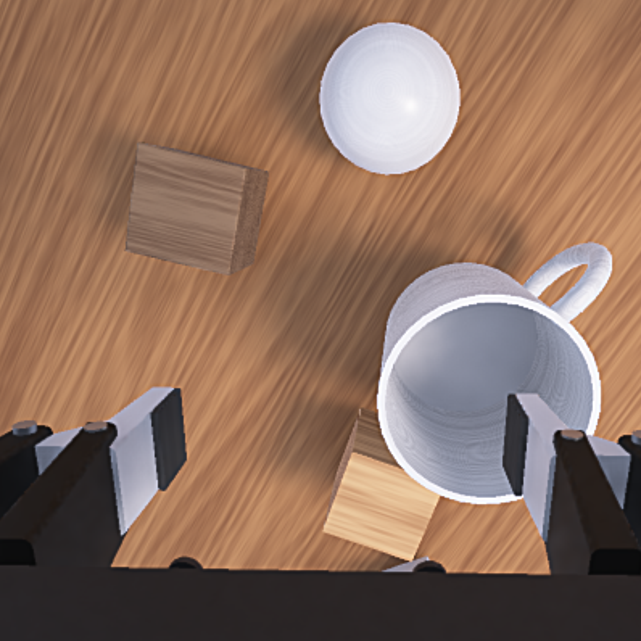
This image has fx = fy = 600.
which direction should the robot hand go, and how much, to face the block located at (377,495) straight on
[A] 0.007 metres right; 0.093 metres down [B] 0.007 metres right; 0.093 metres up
A
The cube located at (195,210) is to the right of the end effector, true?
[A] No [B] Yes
A
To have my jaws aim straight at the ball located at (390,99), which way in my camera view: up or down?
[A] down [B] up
B
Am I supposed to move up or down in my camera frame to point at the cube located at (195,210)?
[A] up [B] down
A
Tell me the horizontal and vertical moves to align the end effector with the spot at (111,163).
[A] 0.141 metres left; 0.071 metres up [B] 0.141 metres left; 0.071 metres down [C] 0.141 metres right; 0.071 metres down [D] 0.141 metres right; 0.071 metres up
A
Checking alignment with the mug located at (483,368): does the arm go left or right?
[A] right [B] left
A
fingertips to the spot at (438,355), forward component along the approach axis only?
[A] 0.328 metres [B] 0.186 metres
B
